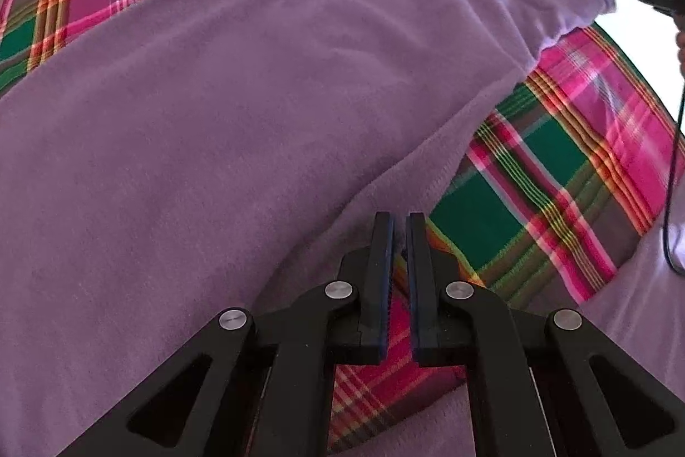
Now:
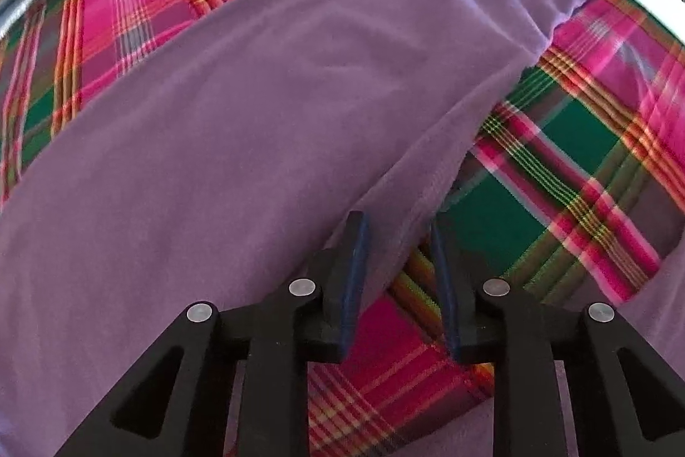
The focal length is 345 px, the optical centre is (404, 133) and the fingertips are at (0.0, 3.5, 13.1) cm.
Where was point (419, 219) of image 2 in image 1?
[425, 208]
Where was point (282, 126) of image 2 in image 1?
[294, 98]
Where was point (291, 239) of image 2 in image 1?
[300, 219]
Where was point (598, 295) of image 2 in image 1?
[564, 295]
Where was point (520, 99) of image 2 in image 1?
[506, 109]
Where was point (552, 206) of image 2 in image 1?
[529, 208]
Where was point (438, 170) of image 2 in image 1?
[446, 165]
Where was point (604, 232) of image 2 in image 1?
[570, 237]
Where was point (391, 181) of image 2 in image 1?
[403, 170]
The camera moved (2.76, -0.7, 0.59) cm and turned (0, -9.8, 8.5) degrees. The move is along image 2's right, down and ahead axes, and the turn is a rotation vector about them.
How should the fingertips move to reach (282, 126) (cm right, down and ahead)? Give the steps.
Match in image 1: (294, 98)
Lens distortion: small
With the camera's turn undone = (294, 98) rotated by (0, 9.8, -8.5) degrees = (352, 111)
Shift in x = 352 - 282 = 70 px
Pixels from centre = 352 - 404 = -52 px
Depth = (focal length × move right - pixels from centre × move ahead) / shift = (345 × 2.76 - (-52) × 0.59) / 70 = (952.2 - (-30.68)) / 70 = 982.88 / 70 = 14.0 cm
Right of the camera ≈ -5.1 cm
Down from the camera ≈ -0.3 cm
Offset = (right, down, depth) - fingertips = (-5.1, -0.3, 14.0) - (0.0, 3.5, 13.1) = (-5.1, -3.8, 0.9) cm
Between the fingers? no
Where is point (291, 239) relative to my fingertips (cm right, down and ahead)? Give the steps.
Match in image 1: (300, 219)
Lens distortion: small
With the camera's turn undone = (300, 219) rotated by (0, 9.8, -8.5) degrees = (375, 226)
Shift in x = 375 - 291 = 84 px
Pixels from centre = 375 - 404 = -29 px
Depth = (focal length × move right - pixels from centre × move ahead) / shift = (345 × 2.76 - (-29) × 0.59) / 84 = (952.2 - (-17.11)) / 84 = 969.31 / 84 = 11.5 cm
Right of the camera ≈ -4.0 cm
Down from the camera ≈ 3.8 cm
Offset = (right, down, depth) - fingertips = (-4.0, 3.8, 11.5) - (0.0, 3.5, 13.1) = (-4.0, 0.3, -1.6) cm
Between the fingers? maybe
